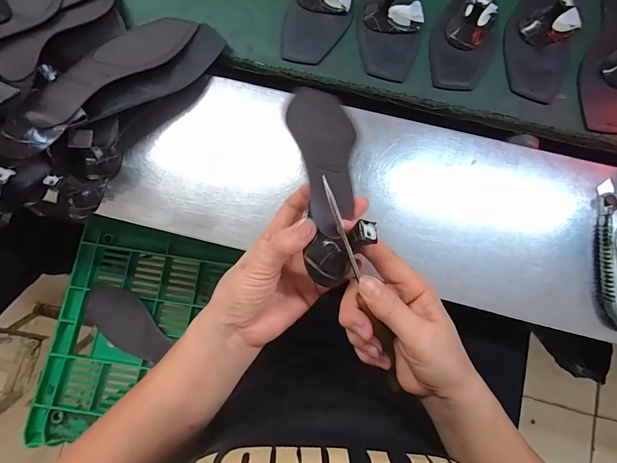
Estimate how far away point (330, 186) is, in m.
0.285
